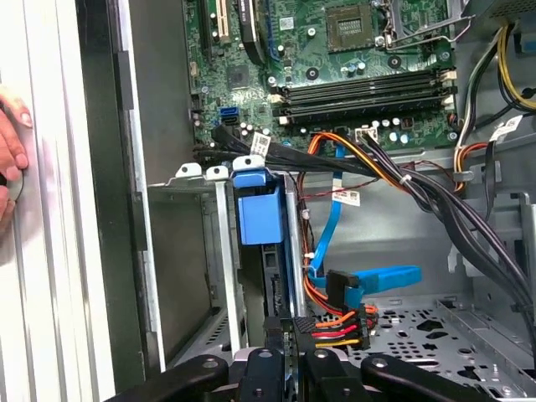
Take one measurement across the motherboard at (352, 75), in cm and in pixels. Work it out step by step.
True size ≈ 24.3 cm
Endpoints: (190, 75), (455, 75)
Size in pixels = 455 - 190 = 265 px
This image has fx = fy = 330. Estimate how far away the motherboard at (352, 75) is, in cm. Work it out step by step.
Depth = focal length * true size / size in pixels = 330 * 24.3 / 265 = 30.3 cm
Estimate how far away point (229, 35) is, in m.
0.32
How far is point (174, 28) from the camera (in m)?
0.30
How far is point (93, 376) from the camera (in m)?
0.38
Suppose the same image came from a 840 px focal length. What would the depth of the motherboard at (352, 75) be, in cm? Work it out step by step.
Depth = focal length * true size / size in pixels = 840 * 24.3 / 265 = 77.0 cm
